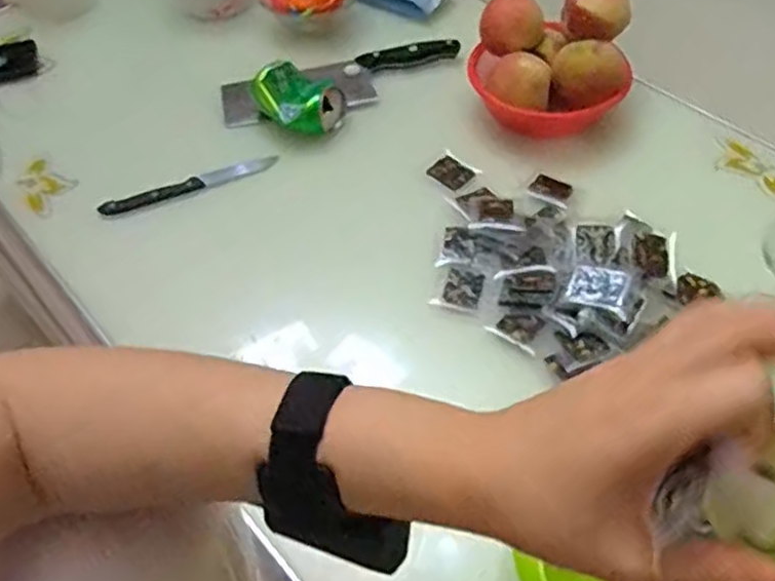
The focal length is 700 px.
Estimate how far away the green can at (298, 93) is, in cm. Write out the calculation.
Opposite edges: (254, 77), (340, 125)
Physical size ≈ 11.4 cm
Apparent size = sqrt((340 - 254)^2 + (125 - 77)^2) = 98 px
Distance = focal length * physical size / apparent size = 700 * 11.4 / 98 = 81.4 cm
